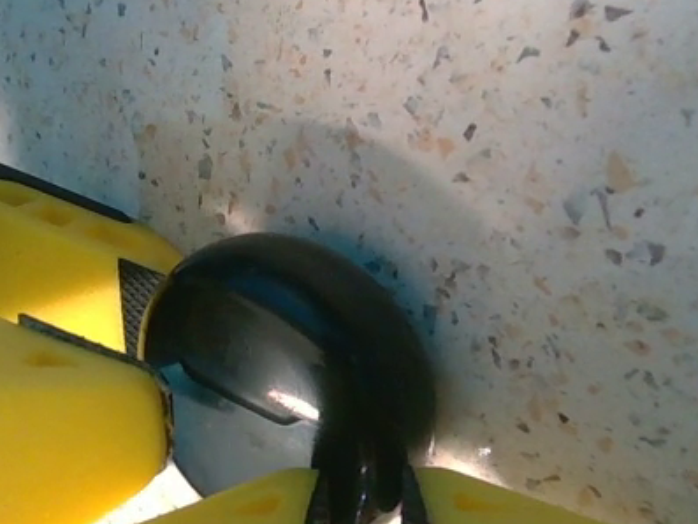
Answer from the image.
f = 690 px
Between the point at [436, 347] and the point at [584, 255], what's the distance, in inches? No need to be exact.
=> It comes to 1 in.
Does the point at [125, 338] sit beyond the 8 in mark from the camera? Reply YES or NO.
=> NO.
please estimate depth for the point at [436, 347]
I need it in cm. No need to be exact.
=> Somewhere near 10 cm.
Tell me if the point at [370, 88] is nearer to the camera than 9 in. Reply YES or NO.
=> YES.
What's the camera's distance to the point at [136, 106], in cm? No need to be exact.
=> About 14 cm from the camera.
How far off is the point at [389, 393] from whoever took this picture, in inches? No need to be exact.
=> Somewhere near 4 in.
